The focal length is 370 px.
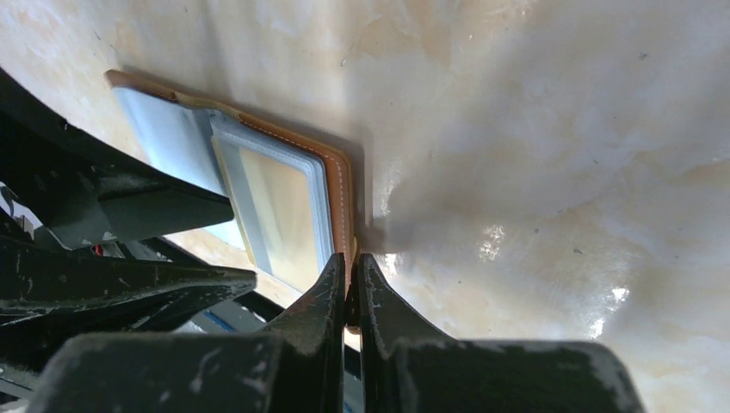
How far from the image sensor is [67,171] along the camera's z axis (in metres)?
0.137

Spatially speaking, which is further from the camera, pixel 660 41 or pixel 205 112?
pixel 205 112

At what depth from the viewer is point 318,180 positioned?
14.7 centimetres

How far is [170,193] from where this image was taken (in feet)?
0.546

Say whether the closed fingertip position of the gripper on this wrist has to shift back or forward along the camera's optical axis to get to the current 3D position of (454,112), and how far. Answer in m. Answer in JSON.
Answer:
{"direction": "back", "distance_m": 0.042}

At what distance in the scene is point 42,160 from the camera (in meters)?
0.130

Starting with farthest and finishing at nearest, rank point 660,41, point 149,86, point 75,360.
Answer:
point 149,86, point 660,41, point 75,360

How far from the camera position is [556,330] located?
134 mm

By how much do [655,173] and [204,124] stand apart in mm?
175

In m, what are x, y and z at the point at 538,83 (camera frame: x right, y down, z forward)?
(0.042, -0.031, 0.091)

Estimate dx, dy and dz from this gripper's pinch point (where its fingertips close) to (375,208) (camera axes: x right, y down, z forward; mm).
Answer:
(8, -21, 2)

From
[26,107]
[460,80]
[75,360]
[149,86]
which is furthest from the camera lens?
[149,86]

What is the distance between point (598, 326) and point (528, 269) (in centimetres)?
2.9

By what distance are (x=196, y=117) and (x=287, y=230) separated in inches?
2.70

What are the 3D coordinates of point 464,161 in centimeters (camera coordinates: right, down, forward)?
(3.1, -1.5, 11.5)

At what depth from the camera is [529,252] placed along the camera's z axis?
0.396ft

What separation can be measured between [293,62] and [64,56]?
7.80 inches

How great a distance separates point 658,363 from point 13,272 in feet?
0.615

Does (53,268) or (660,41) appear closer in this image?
(660,41)

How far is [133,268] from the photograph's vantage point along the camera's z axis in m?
0.130

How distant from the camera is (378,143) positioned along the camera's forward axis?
0.427 feet

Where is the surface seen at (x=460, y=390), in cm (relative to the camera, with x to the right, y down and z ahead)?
(0.8, 1.5, 3.0)

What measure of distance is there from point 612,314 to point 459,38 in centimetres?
9.7

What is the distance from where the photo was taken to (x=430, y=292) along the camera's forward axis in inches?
6.37

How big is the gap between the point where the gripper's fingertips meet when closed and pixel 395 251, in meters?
0.020

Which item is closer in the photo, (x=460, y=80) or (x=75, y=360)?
(x=75, y=360)

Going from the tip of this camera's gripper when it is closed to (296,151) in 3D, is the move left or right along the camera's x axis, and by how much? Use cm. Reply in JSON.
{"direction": "left", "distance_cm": 2.3}
